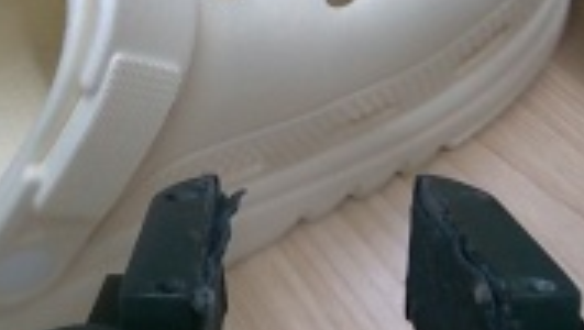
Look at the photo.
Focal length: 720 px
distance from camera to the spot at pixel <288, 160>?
The depth of the spot at pixel <288, 160> is 17.9cm.
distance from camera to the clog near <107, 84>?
The depth of the clog near <107, 84> is 13.4cm.
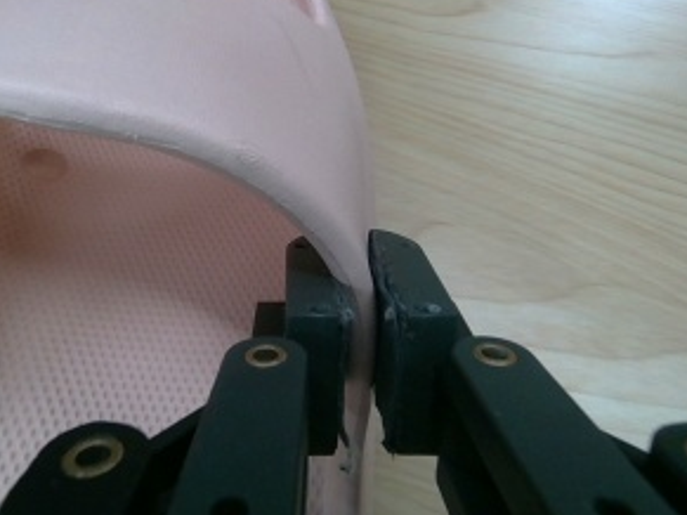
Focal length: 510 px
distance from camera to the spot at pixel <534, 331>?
The depth of the spot at pixel <534, 331> is 16.5cm.
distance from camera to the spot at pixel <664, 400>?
The depth of the spot at pixel <664, 400> is 15.8cm.
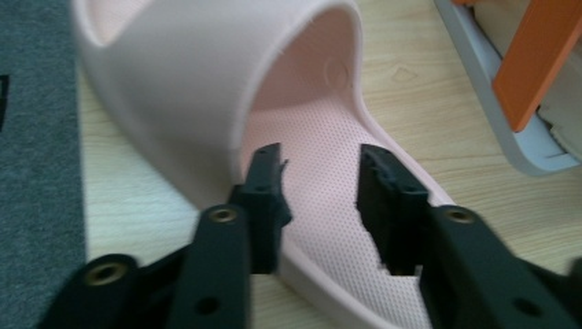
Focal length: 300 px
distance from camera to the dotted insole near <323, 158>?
The depth of the dotted insole near <323, 158> is 16.7cm.
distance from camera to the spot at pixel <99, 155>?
The depth of the spot at pixel <99, 155> is 14.8cm.
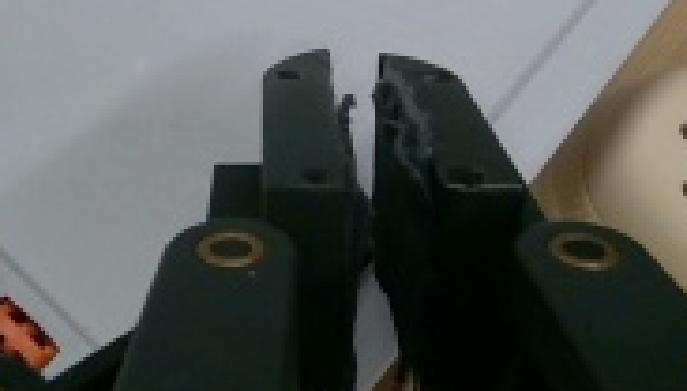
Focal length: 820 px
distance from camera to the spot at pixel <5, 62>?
The depth of the spot at pixel <5, 62> is 10.7cm.
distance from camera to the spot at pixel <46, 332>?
The depth of the spot at pixel <46, 332> is 8.3cm.
